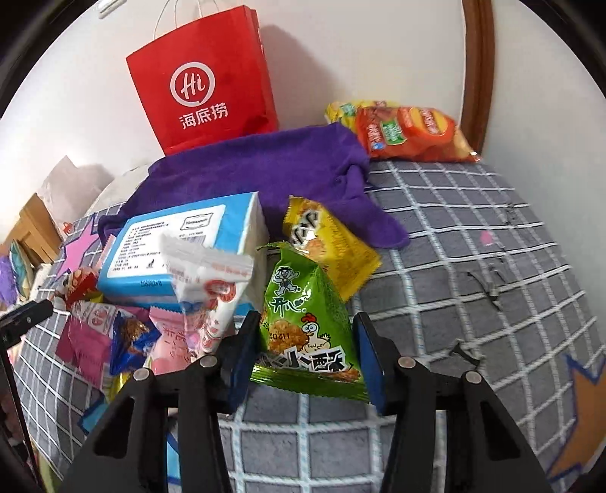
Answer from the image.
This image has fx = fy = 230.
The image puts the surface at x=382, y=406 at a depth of 6.4 centimetres.
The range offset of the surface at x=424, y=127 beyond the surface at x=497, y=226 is 7.4 centimetres.
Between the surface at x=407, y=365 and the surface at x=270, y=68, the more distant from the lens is the surface at x=270, y=68.
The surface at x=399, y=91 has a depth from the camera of 39.3 centimetres.
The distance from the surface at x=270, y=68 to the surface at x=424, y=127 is 32.0 centimetres.
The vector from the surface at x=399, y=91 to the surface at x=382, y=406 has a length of 56.2 centimetres.
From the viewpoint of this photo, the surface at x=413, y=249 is 19.7 centimetres away.
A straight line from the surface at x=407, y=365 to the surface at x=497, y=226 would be 23.9 centimetres long.
